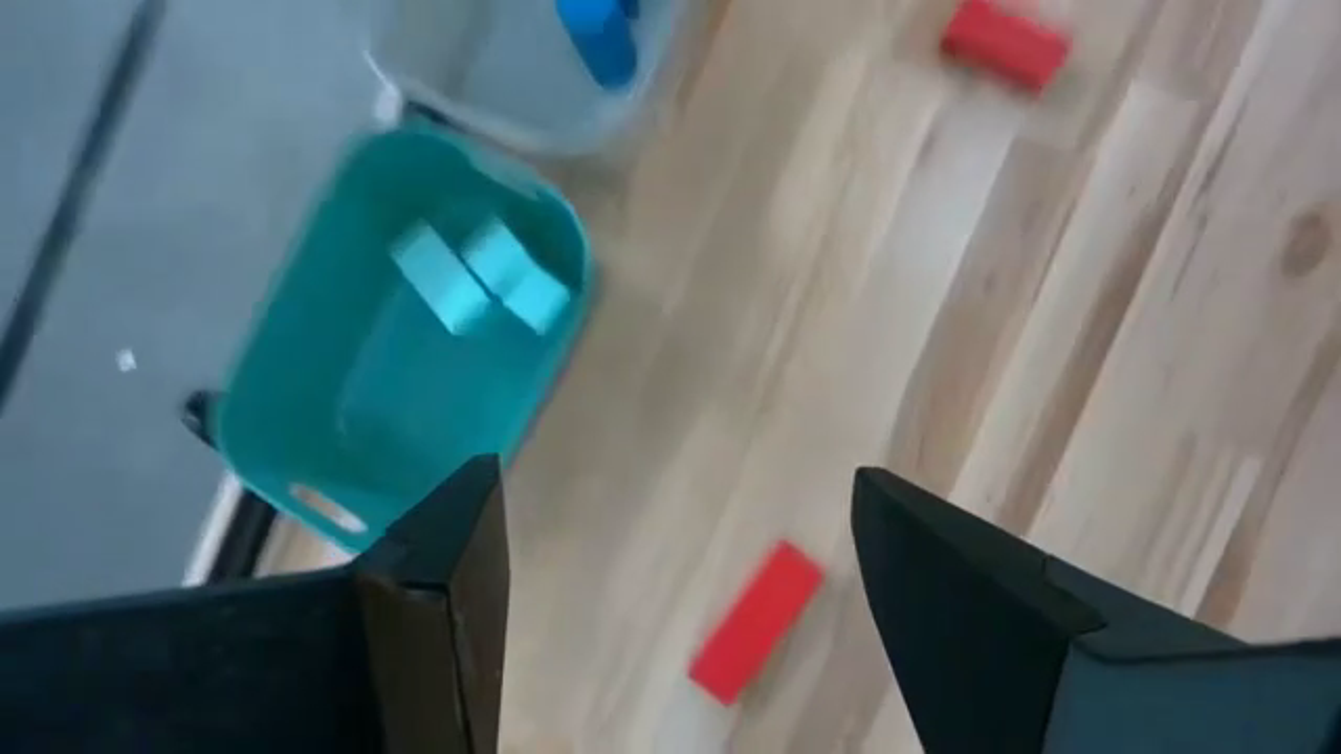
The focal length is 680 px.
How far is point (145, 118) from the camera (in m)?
1.35
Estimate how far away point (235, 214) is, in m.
1.31
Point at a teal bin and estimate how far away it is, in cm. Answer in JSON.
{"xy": [380, 394], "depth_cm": 41.3}
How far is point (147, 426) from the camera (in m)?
1.35
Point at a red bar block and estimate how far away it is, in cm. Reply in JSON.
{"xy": [770, 604], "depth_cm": 37.0}
